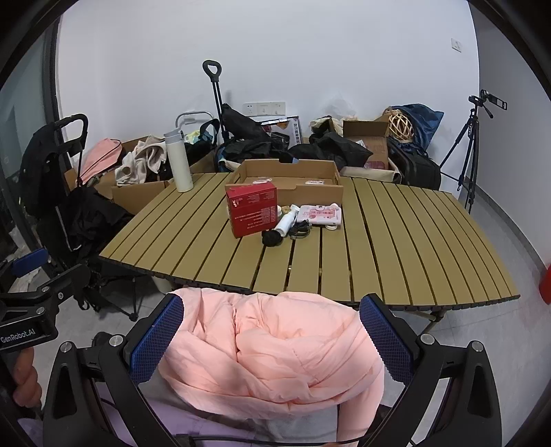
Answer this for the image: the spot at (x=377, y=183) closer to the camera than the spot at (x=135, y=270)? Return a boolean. false
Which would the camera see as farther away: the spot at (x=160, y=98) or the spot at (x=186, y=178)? the spot at (x=160, y=98)
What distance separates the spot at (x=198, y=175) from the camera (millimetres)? roughly 790 mm
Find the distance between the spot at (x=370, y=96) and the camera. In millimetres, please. roughly 882 mm
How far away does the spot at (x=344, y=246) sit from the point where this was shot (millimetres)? roughly 425 mm
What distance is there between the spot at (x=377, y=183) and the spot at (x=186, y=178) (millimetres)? roughly 657 mm
